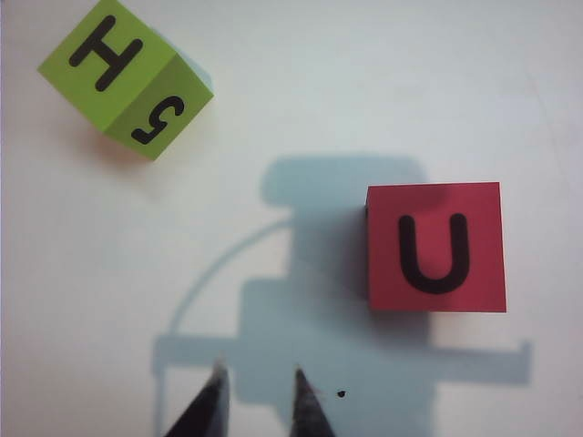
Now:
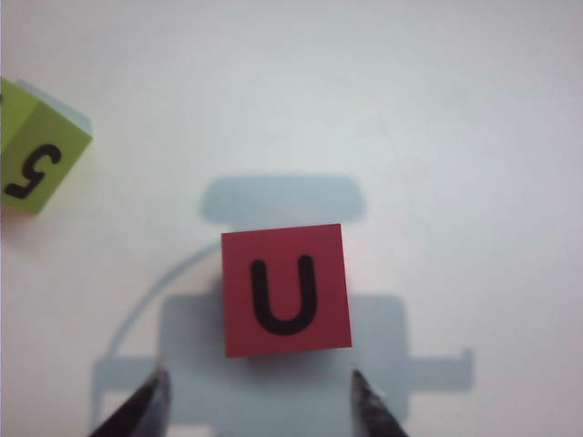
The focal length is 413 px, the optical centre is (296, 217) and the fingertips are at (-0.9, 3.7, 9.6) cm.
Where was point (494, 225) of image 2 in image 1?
out of view
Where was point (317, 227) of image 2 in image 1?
[473, 184]
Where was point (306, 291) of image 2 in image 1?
[457, 251]
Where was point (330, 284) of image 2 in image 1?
[485, 245]
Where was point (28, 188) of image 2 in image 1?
[151, 135]
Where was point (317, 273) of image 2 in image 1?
[471, 233]
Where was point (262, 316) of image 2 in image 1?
[409, 273]
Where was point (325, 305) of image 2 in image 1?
[479, 266]
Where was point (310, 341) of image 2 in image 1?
[460, 302]
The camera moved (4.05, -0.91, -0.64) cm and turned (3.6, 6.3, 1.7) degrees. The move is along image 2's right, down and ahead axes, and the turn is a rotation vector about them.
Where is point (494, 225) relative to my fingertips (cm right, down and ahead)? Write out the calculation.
In image 1: out of view, so can't triangulate
Depth by eye ≈ 22.6 cm
Right of the camera = (x - centre x) × depth / focal length = (494 - 296) × 22.6 / 413 = 10.8 cm
Down from the camera = (y - centre y) × depth / focal length = (225 - 217) × 22.6 / 413 = 0.4 cm
From the fingertips = (right, down, depth) - fingertips = (10.8, 0.4, 22.6) - (-0.9, 3.7, 9.6) = (11.7, -3.3, 13.0) cm
Is that point where the fingertips would close? no
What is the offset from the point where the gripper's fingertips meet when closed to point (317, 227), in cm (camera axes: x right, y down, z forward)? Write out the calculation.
In image 1: (473, 184)
Lens distortion: small
Without the rotation = (473, 184) rotated by (-3.6, -6.3, -1.7) degrees = (420, 206)
Parallax in x = 420 - 317 = 103 px
Pixels from centre = 420 - 296 = 124 px
Depth = (focal length × move right - pixels from centre × move ahead) / parallax = (413 × 4.05 - 124 × (-0.64)) / 103 = (1672.65 - (-79.36)) / 103 = 1752.01 / 103 = 17.0 cm
Right of the camera = (x - centre x) × depth / focal length = (317 - 296) × 17.0 / 413 = 0.9 cm
Down from the camera = (y - centre y) × depth / focal length = (227 - 217) × 17.0 / 413 = 0.4 cm
From the fingertips = (right, down, depth) - fingertips = (0.9, 0.4, 17.0) - (-0.9, 3.7, 9.6) = (1.8, -3.3, 7.4) cm
Is that point where the fingertips would close? no
